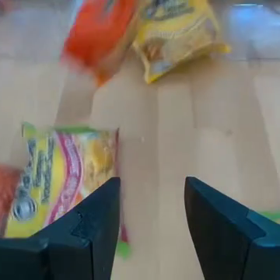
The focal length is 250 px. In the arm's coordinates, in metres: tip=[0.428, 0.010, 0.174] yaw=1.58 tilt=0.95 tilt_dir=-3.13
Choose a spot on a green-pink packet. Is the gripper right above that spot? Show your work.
Green-pink packet: at (64, 186)
Where the gripper would land: (138, 260)
Gap right in the picture ≈ -0.075 m
Gap up in the picture ≈ 0.062 m
Picture right, in the arm's axes = (cos(yaw), sin(yaw)) = (cos(1.58), sin(1.58)) = (-0.009, 1.000)
Picture up, in the arm's axes = (-sin(yaw), cos(yaw)) = (-1.000, -0.009)
Move = gap right × picture right + gap up × picture up = -0.075 × (-0.009, 1.000) + 0.062 × (-1.000, -0.009) = (-0.061, -0.076) m
Target = tip + move = (0.428, 0.010) + (-0.061, -0.076) = (0.367, -0.066) m
Distance to move = √((-0.061)² + (-0.076)²) = 0.097 m
Lined up (within 0.02 m)? 0.097 ≥ 0.02, so no
